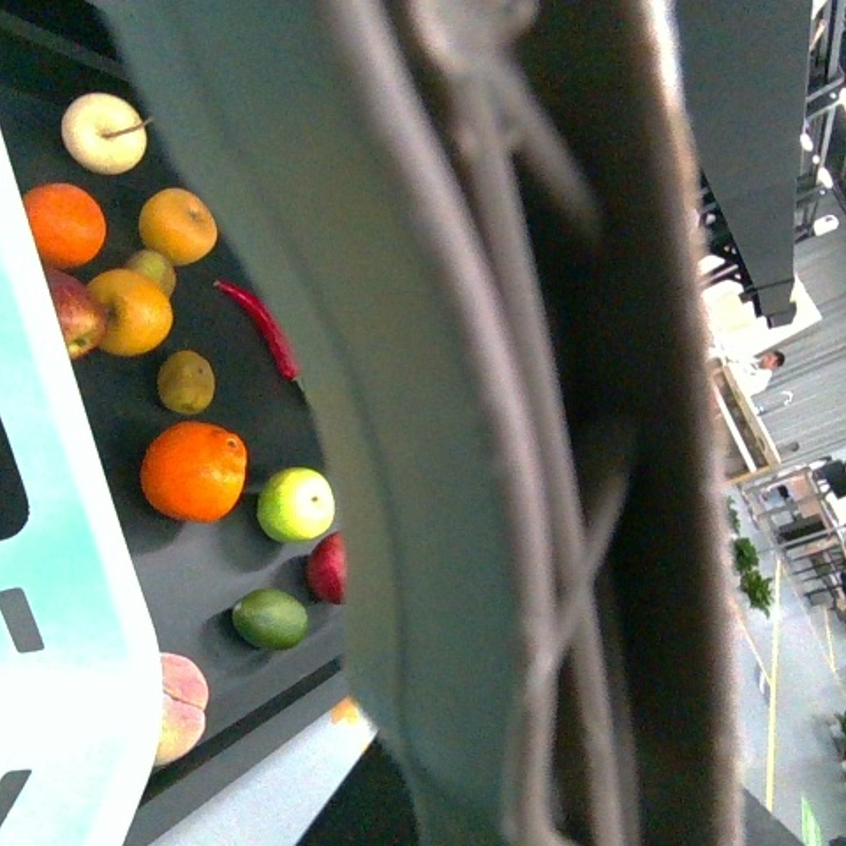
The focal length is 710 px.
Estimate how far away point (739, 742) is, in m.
0.067
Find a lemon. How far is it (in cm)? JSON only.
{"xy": [184, 374], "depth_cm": 66.4}
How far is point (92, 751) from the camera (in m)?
0.203
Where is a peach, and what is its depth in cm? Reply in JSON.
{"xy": [184, 682], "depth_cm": 52.3}
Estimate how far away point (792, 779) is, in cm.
6.2
